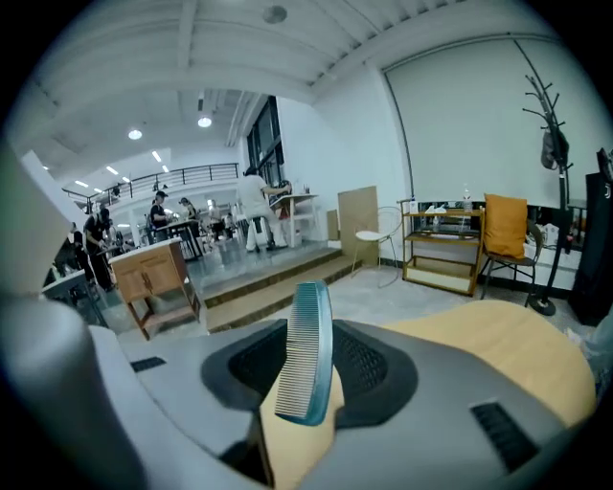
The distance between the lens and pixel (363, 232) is 156.1 cm.
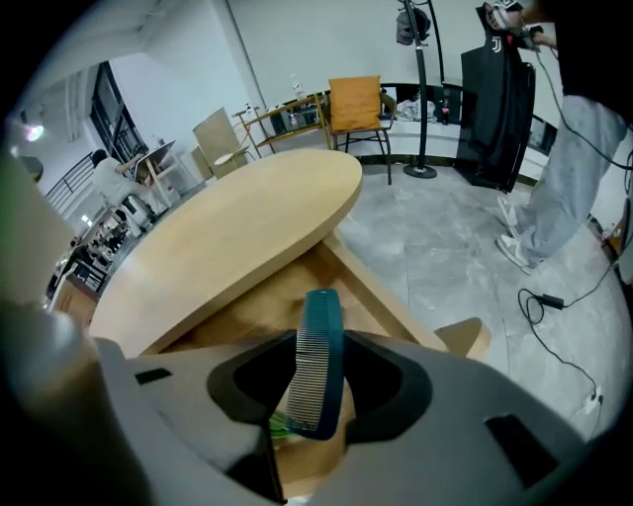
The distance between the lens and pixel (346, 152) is 124.9 cm.
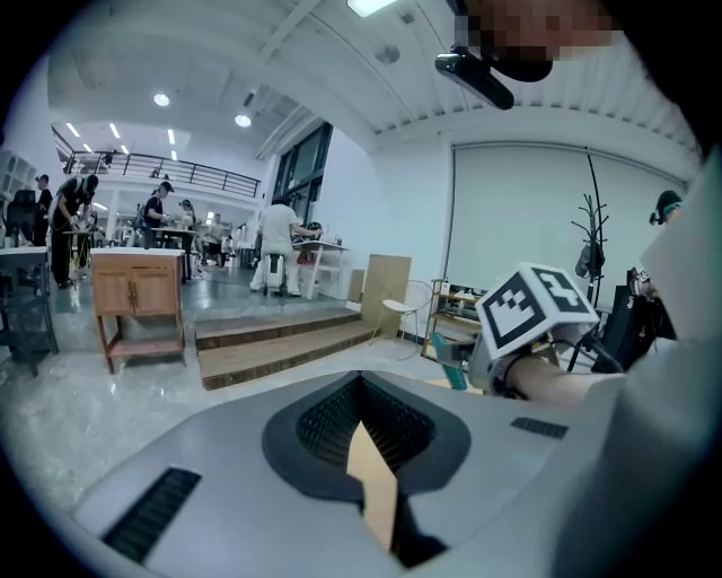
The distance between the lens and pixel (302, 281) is 235.4 cm.
